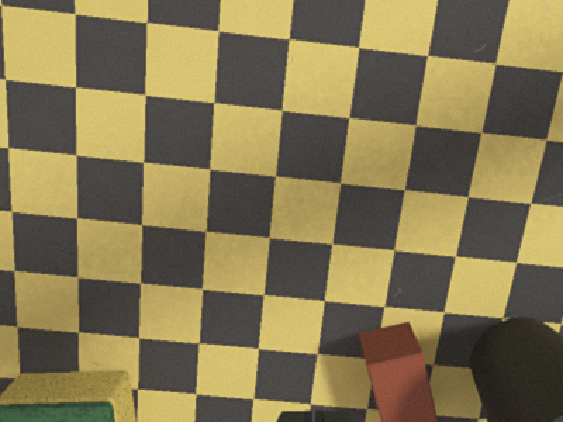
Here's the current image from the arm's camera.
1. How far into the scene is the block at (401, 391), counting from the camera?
248 mm
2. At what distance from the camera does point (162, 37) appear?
234 mm
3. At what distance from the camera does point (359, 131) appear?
243 mm
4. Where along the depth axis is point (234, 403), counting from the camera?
291 mm
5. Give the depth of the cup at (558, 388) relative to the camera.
202 mm
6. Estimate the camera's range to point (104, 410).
255 mm
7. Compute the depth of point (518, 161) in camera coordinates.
245 mm
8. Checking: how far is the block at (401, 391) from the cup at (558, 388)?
73 mm
